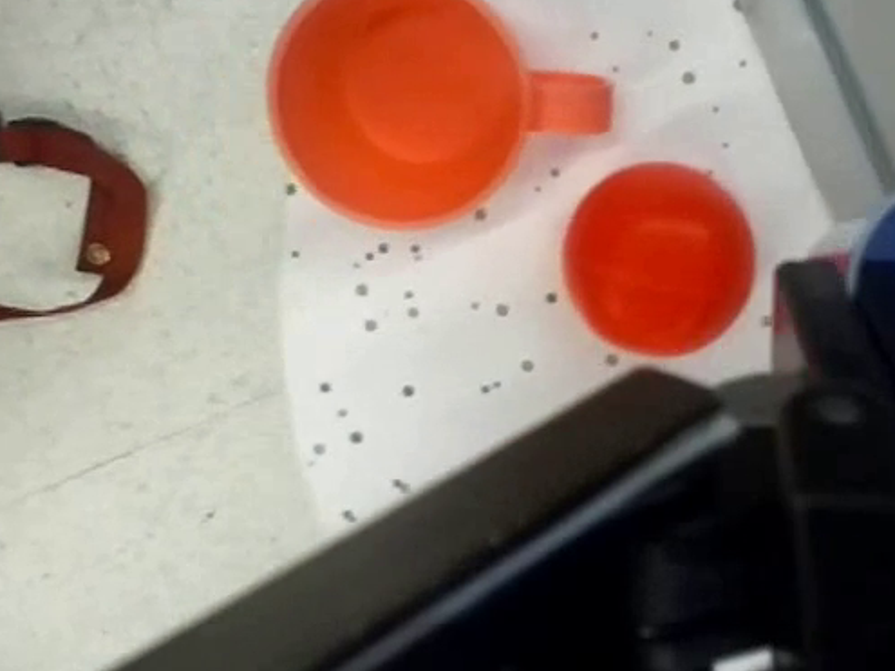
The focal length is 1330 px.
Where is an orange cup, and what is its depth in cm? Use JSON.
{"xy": [405, 93], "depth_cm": 33.0}
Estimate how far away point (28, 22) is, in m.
0.878
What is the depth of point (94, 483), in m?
0.953
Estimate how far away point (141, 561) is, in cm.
96.6
